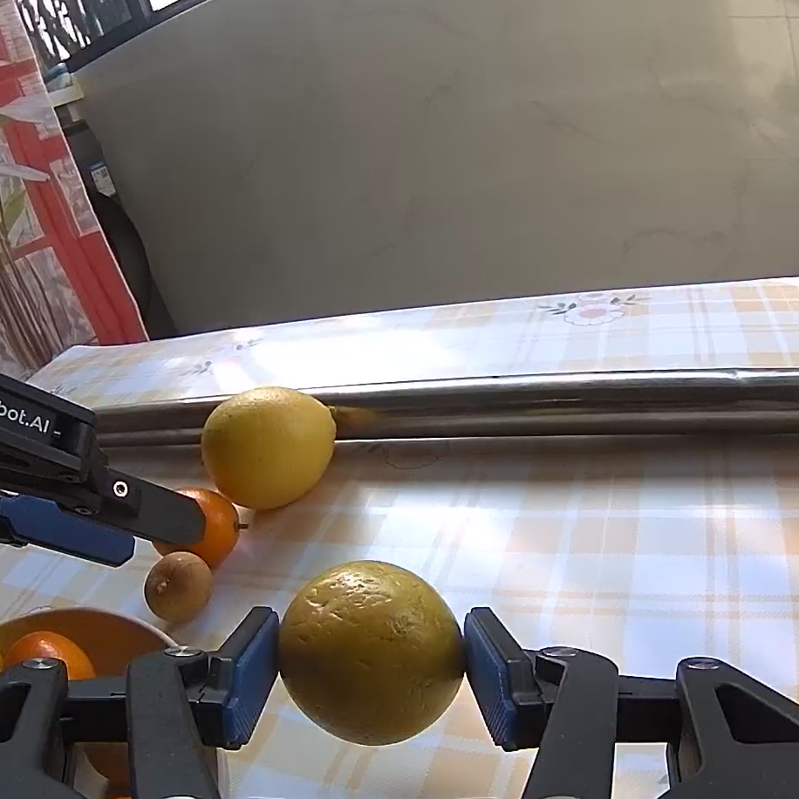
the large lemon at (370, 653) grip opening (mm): 40
